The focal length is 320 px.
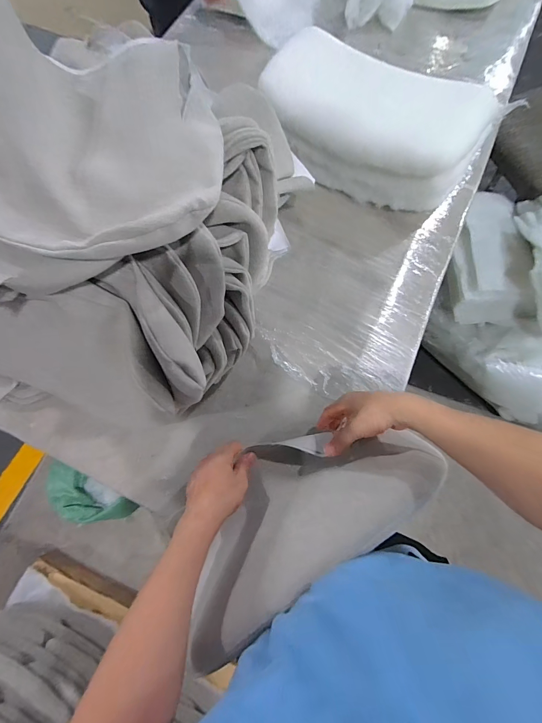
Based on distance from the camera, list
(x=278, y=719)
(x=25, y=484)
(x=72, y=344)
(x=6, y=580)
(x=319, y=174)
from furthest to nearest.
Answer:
(x=25, y=484), (x=6, y=580), (x=319, y=174), (x=72, y=344), (x=278, y=719)

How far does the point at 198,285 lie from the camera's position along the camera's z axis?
1.391ft

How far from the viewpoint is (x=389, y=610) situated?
273 mm

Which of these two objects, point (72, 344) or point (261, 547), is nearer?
point (261, 547)

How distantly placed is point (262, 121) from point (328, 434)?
51.1 centimetres

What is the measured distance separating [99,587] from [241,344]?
3.937 ft

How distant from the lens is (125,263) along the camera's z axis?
1.387 feet

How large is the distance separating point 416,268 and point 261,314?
1.196 feet

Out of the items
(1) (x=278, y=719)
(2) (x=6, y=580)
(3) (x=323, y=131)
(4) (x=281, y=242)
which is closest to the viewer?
(1) (x=278, y=719)

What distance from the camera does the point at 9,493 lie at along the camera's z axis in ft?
4.438

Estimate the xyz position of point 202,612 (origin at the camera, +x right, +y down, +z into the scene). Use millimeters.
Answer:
(-88, 323, 415)

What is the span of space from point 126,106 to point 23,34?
120 mm

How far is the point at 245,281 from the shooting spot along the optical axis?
46.3 centimetres

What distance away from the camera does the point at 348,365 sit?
0.651 meters

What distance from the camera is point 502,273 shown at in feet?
3.640

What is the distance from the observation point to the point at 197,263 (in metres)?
0.411

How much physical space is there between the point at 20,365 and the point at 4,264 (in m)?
0.301

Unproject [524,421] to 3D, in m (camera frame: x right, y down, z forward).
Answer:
(0.958, 0.227, 1.221)

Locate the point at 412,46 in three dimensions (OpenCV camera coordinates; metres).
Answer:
(0.405, -0.900, 0.923)

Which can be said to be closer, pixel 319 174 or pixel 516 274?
pixel 319 174

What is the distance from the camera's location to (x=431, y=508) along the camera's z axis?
4.212 feet

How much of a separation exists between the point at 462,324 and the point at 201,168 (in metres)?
1.181
